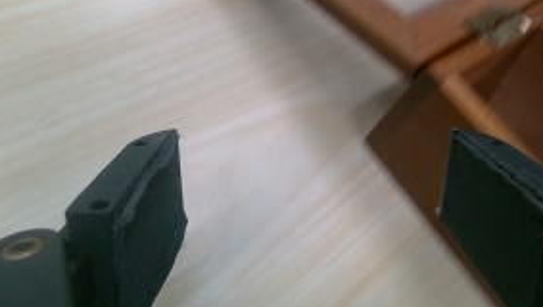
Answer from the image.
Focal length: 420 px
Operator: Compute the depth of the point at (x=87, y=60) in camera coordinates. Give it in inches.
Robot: 6.4 in
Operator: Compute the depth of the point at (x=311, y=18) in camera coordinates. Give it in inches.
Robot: 7.8 in
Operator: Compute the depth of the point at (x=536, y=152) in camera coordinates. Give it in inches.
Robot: 7.0 in
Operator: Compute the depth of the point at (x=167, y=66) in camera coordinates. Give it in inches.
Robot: 6.7 in
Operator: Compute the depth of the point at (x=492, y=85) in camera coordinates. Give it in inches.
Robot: 6.7 in
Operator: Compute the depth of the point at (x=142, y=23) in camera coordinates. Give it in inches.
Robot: 6.9 in
